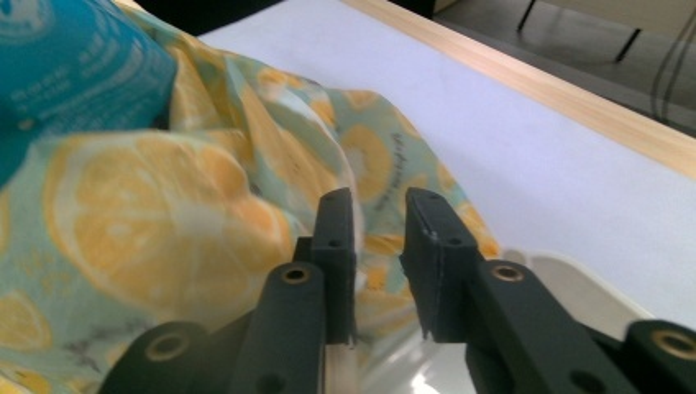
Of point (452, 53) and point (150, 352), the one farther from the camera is point (452, 53).
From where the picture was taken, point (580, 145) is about 28 cm away.
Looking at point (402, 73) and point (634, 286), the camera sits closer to point (634, 286).
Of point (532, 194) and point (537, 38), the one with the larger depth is point (537, 38).
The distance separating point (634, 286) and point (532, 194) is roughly 8 cm.
